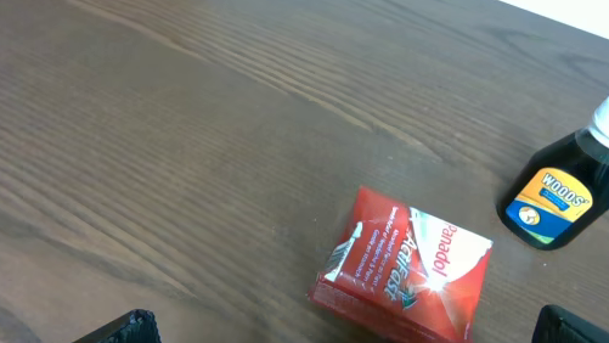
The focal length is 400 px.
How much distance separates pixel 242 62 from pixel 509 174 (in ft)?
0.81

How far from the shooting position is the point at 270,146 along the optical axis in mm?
298

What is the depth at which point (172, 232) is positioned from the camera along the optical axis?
0.24 m

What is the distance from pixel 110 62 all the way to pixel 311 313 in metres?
0.27

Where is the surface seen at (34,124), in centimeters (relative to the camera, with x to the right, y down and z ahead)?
(-18.7, -3.2, 29.1)

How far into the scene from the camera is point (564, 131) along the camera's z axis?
1.134 feet

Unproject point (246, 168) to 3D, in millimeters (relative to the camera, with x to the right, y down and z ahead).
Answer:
(-40, -2, 282)

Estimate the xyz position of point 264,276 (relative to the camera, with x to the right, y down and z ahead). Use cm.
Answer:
(-2.3, 6.1, 22.9)

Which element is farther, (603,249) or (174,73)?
(174,73)

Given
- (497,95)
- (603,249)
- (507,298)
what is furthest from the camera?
(497,95)

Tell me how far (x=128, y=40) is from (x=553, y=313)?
0.39 metres

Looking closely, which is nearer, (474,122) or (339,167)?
(339,167)

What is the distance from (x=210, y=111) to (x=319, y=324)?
185 mm

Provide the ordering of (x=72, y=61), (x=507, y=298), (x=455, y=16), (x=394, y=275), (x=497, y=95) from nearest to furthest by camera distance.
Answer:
(x=394, y=275) < (x=507, y=298) < (x=72, y=61) < (x=497, y=95) < (x=455, y=16)

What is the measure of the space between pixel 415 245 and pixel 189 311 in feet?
0.42

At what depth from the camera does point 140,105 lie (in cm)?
31.3

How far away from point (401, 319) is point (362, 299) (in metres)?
0.02

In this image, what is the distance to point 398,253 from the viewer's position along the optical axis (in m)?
0.21

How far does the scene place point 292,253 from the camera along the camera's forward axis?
0.789 ft

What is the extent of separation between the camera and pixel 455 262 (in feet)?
0.68

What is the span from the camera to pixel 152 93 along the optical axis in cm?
32.4

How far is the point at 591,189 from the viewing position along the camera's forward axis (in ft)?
0.69

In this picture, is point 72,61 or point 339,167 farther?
point 72,61
